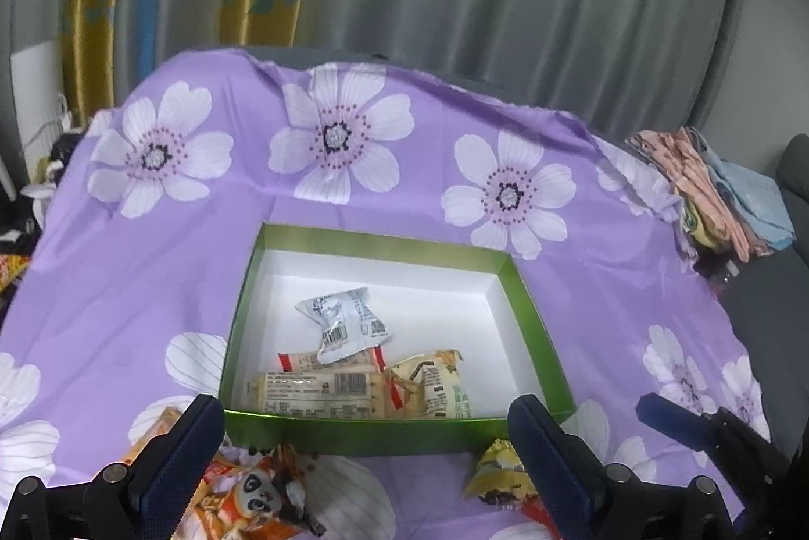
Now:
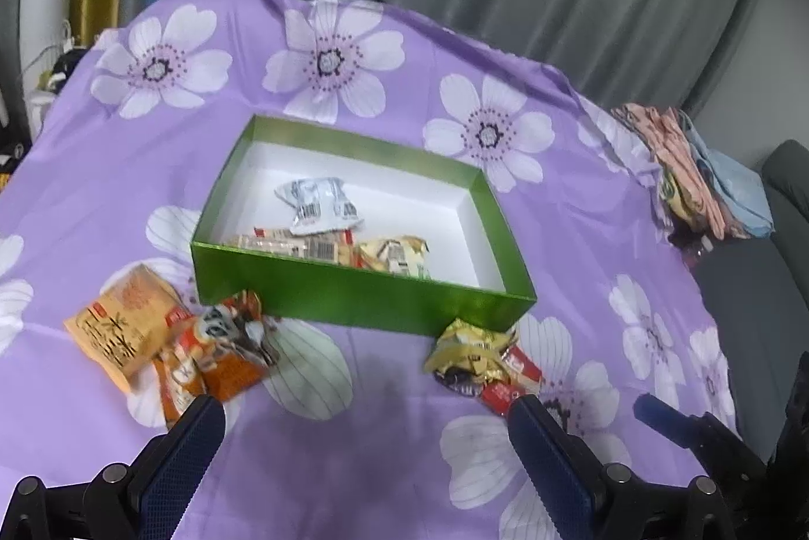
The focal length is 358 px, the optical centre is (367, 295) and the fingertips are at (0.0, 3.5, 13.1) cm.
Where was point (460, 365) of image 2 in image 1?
[501, 490]
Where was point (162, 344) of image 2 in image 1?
[202, 496]
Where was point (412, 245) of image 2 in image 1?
[446, 363]
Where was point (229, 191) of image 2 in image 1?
[248, 315]
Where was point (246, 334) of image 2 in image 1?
[287, 499]
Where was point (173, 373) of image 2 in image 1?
[220, 538]
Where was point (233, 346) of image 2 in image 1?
[278, 519]
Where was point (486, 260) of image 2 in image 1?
[522, 357]
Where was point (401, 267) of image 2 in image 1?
[437, 392]
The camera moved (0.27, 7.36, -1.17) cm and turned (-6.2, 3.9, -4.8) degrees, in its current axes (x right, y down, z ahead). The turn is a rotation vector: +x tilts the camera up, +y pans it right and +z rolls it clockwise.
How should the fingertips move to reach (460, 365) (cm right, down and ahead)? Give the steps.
In image 1: (501, 490)
Lens distortion: too large to triangulate
Depth: about 25.4 cm
Right of the camera: about 6.8 cm
Down from the camera: about 5.2 cm
From the fingertips = (right, down, depth) - fingertips = (6.8, 5.2, 25.4) - (0.0, 3.5, 13.1) = (6.8, 1.7, 12.3) cm
Between the fingers? no
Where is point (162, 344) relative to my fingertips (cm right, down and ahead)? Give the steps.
In image 1: (202, 496)
Lens distortion: too large to triangulate
Depth: about 21.4 cm
Right of the camera: about -14.0 cm
Down from the camera: about 3.4 cm
From the fingertips = (right, down, depth) - fingertips = (-14.0, 3.4, 21.4) - (0.0, 3.5, 13.1) = (-14.0, -0.1, 8.3) cm
Between the fingers? no
